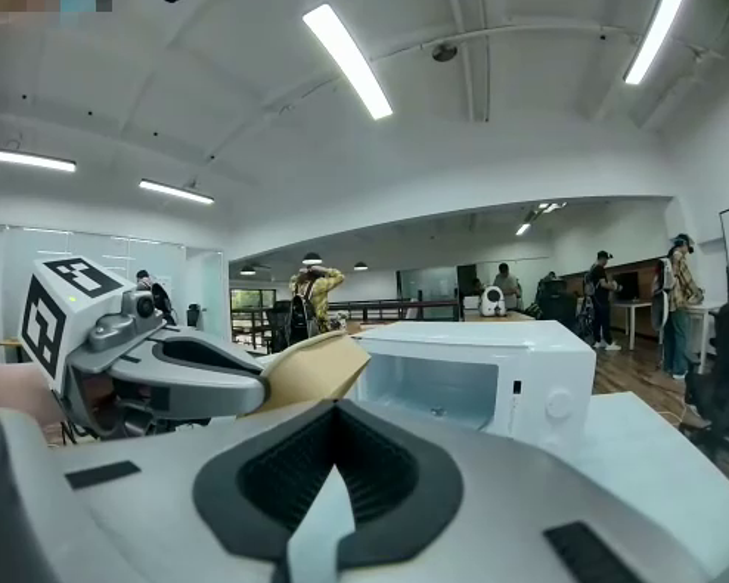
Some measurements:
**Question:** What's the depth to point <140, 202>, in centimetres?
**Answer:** 268.3

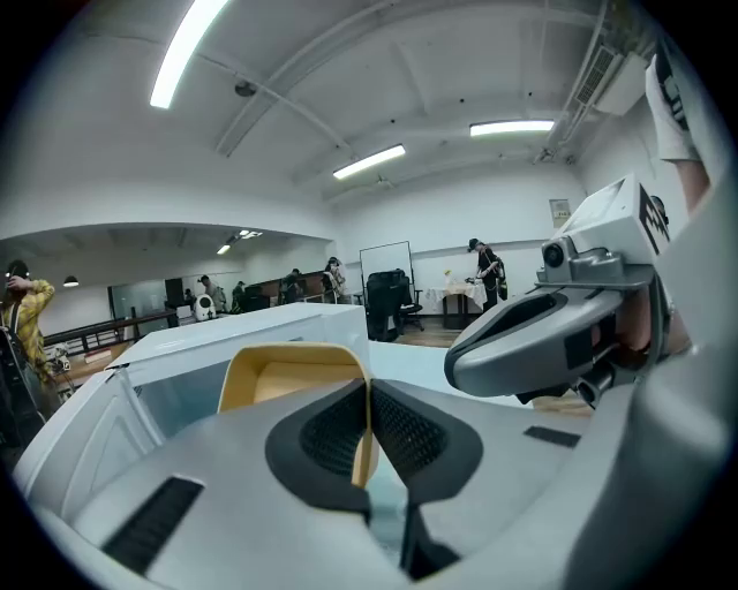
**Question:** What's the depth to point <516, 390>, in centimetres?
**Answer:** 6.3

